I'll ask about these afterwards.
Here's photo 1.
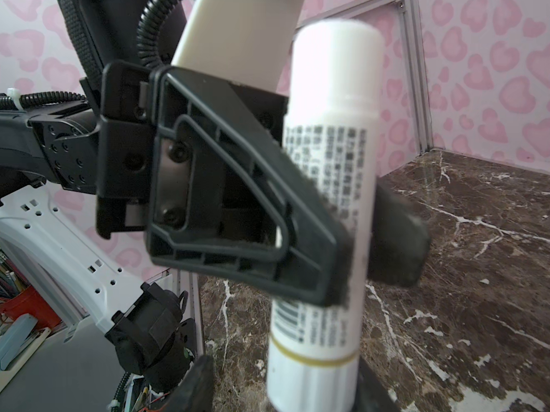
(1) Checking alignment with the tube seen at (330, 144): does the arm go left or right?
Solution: The tube seen at (330, 144)? right.
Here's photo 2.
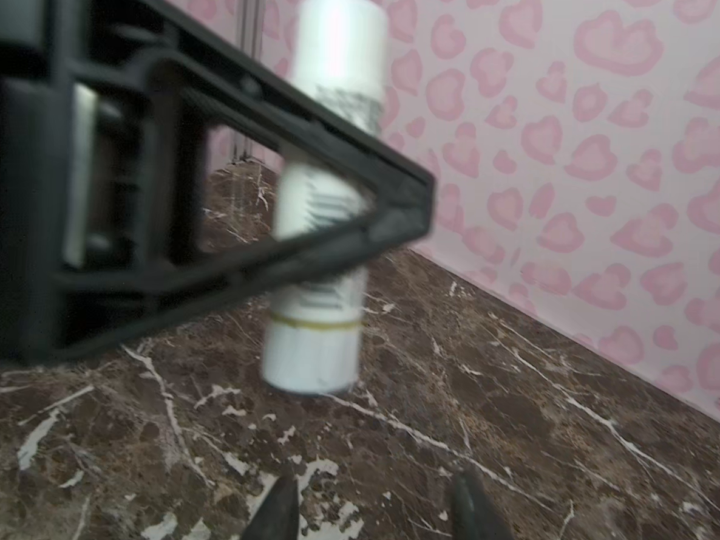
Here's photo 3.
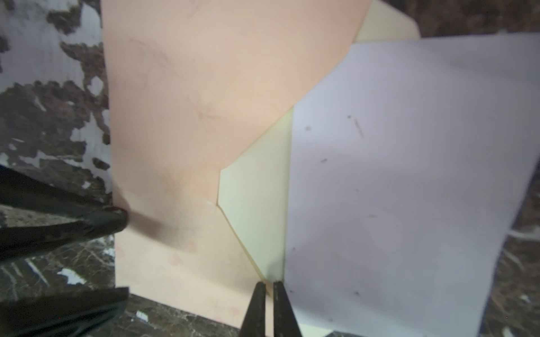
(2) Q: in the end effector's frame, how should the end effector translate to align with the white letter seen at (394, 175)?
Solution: 5.4 cm to the right and 4.9 cm up should do it.
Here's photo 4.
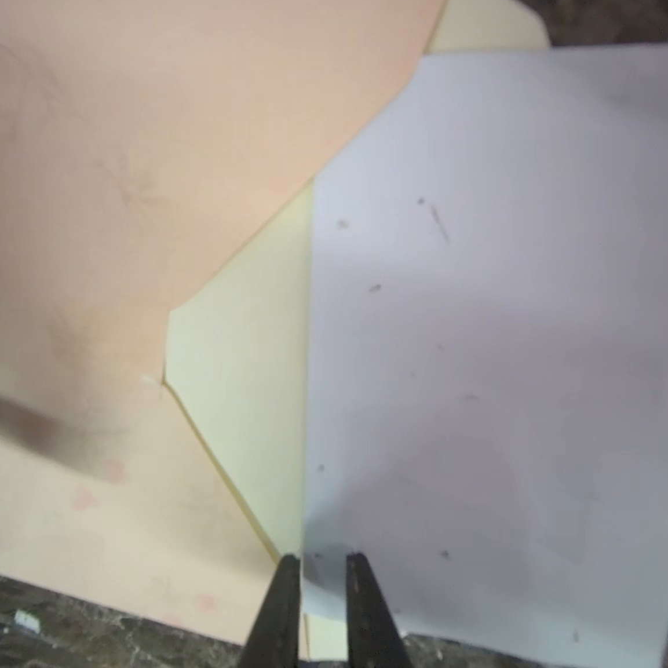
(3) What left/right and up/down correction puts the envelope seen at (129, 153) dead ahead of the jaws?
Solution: Move 4.1 cm to the left and 8.0 cm up to align with the envelope seen at (129, 153).
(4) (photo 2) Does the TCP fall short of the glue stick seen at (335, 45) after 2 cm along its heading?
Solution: Yes
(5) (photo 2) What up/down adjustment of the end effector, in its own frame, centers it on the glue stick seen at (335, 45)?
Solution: It's 8.0 cm up.
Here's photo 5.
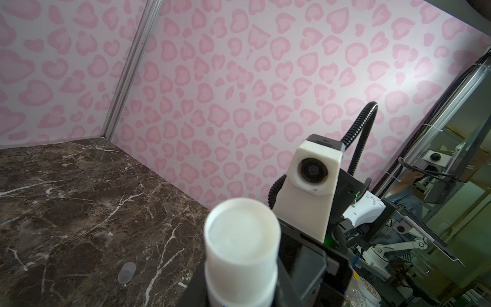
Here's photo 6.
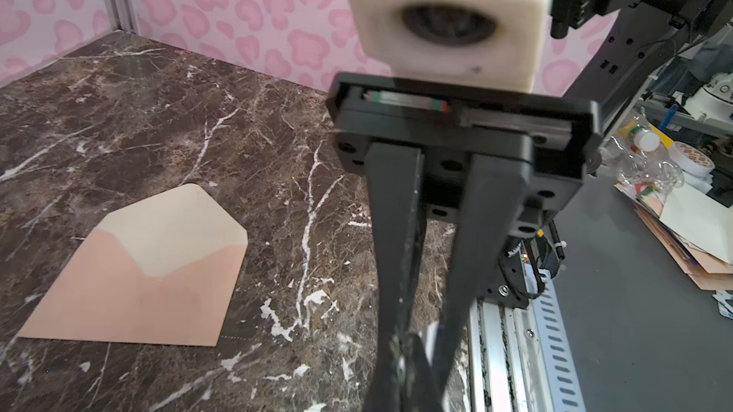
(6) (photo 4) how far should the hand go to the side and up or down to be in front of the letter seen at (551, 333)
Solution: 5.0 cm to the right and 4.8 cm up.
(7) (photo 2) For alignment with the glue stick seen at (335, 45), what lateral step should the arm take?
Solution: 0.8 cm to the left, more or less.
